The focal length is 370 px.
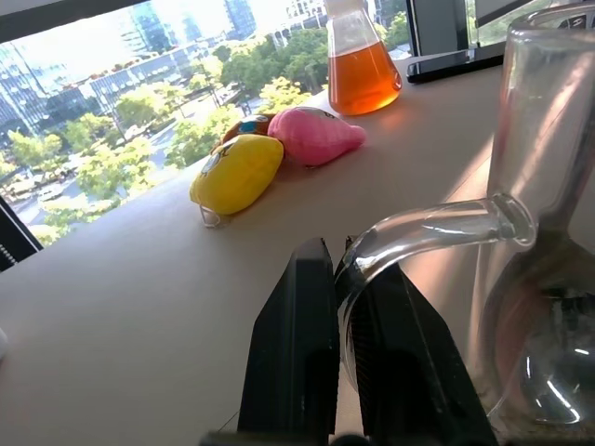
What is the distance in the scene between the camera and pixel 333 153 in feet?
1.282

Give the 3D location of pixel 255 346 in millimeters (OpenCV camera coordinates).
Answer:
(-8, 21, 66)

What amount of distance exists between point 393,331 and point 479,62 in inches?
21.65

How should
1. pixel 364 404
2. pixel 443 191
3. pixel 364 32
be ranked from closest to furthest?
pixel 364 404
pixel 443 191
pixel 364 32

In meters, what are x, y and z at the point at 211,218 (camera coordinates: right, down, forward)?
(-0.089, -0.008, 0.376)

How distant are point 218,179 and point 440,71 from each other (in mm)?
364

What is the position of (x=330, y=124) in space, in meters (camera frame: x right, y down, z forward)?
(0.032, -0.106, 0.385)

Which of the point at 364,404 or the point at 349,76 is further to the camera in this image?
the point at 349,76

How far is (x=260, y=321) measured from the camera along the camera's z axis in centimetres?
7.0

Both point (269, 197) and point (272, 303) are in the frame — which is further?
point (269, 197)

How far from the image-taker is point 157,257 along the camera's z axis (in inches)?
13.94

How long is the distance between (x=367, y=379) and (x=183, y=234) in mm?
330

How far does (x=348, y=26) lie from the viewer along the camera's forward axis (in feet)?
1.444

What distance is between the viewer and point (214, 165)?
0.355 meters

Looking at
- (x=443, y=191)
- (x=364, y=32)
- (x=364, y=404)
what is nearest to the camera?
(x=364, y=404)

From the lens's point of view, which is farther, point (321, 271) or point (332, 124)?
point (332, 124)

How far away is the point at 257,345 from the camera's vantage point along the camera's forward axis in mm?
66

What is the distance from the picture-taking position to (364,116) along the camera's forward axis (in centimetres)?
48.3

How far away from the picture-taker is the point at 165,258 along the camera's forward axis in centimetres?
34.7

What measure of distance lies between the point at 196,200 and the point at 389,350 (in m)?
0.328

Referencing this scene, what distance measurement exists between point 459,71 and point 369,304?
1.779ft

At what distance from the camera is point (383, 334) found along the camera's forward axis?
64 mm

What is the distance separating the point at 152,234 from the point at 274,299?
1.184ft
